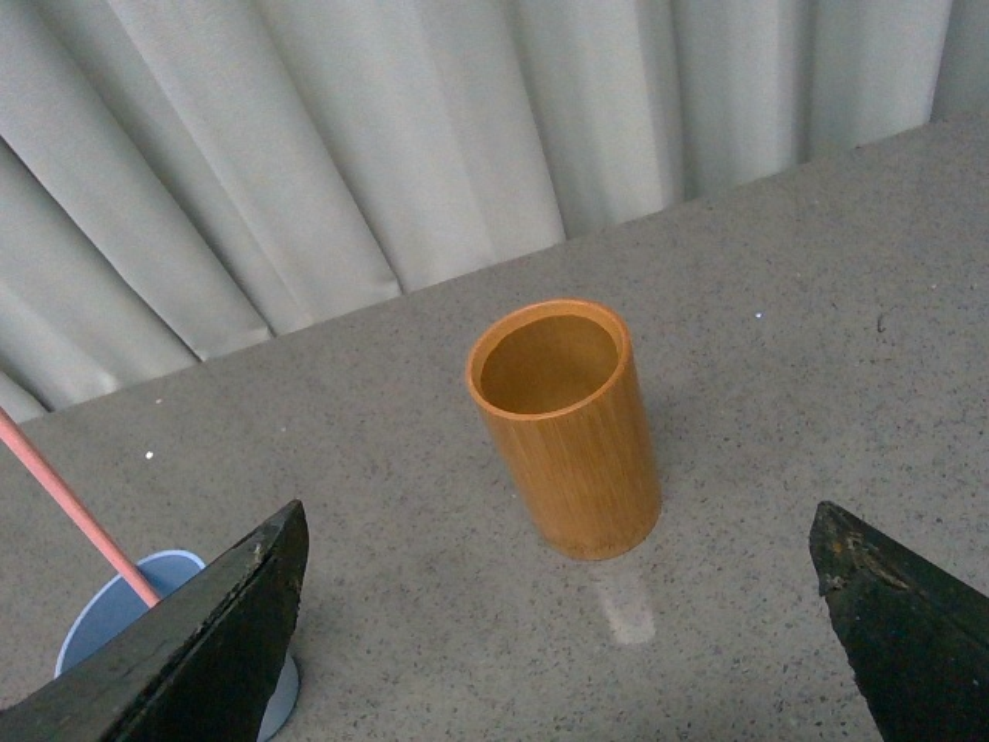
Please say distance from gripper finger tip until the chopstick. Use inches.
11.4
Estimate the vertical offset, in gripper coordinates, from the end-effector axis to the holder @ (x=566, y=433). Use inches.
3.7 down
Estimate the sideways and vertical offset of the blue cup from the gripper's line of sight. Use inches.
7.9 left, 7.3 down
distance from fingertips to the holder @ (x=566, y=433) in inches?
7.2
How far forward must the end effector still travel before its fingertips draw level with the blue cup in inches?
4.9
